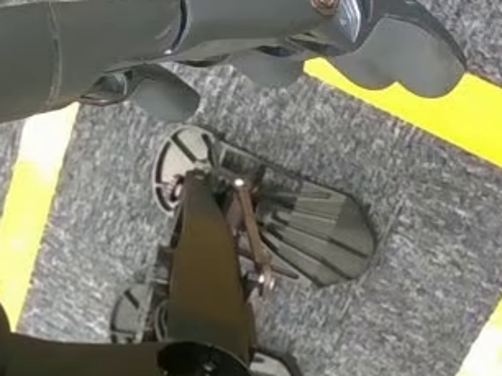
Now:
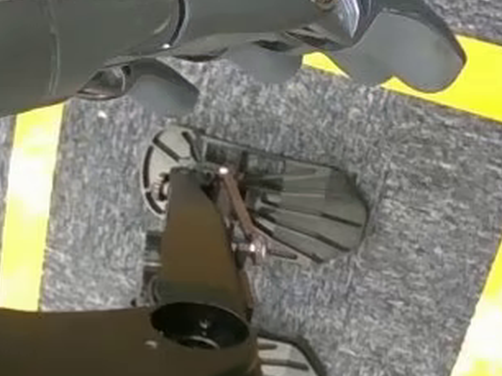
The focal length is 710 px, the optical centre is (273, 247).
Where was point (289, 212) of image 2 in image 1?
[297, 232]
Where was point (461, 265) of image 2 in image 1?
[460, 311]
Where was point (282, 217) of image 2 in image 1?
[290, 236]
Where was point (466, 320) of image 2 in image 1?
[456, 366]
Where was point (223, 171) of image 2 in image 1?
[239, 183]
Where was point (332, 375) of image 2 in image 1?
out of view
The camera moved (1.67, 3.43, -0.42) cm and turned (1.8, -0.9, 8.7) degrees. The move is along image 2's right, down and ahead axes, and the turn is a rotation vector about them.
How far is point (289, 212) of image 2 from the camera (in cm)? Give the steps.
Match in image 1: (297, 232)
Lens distortion: small
With the camera's turn undone = (297, 232) rotated by (-1.8, 0.9, -8.7) degrees = (307, 250)
Disparity in y = 250 − 212 = 38 px
Pixels from centre = 250 − 247 = 3 px
Depth = (focal length × move down − pixels from centre × move ahead) ÷ disparity = (710 × 3.43 − 3 × (-0.42)) ÷ 38 = (2435.3 − (-1.26)) ÷ 38 = 2436.56 ÷ 38 = 64.1 cm
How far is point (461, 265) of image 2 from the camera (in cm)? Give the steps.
Match in image 1: (460, 311)
Lens distortion: small
With the camera's turn undone = (460, 311) rotated by (-1.8, 0.9, -8.7) degrees = (482, 304)
Disparity in y = 304 − 265 = 39 px
Pixels from centre = 304 − 247 = 57 px
Depth = (focal length × move down − pixels from centre × move ahead) ÷ disparity = (710 × 3.43 − 57 × (-0.42)) ÷ 39 = (2435.3 − (-23.94)) ÷ 39 = 2459.24 ÷ 39 = 63.1 cm
